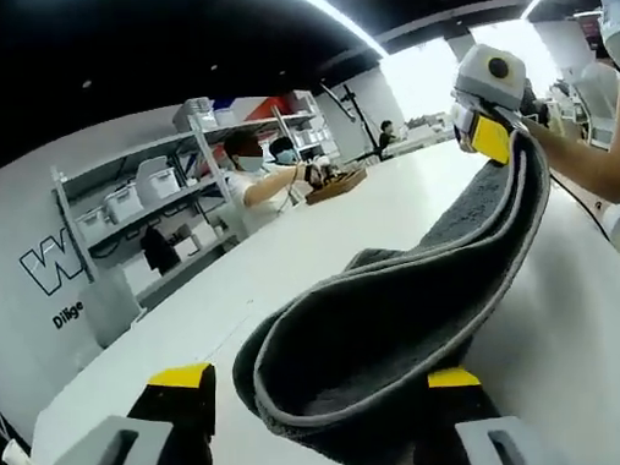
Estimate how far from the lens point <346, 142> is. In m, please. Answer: about 5.73 m
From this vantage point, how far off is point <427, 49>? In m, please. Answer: about 4.30 m
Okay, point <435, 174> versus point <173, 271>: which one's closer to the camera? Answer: point <435, 174>
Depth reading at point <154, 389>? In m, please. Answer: about 0.07 m
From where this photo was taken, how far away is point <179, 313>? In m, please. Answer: about 0.62 m
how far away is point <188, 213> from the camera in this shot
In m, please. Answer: about 2.78 m
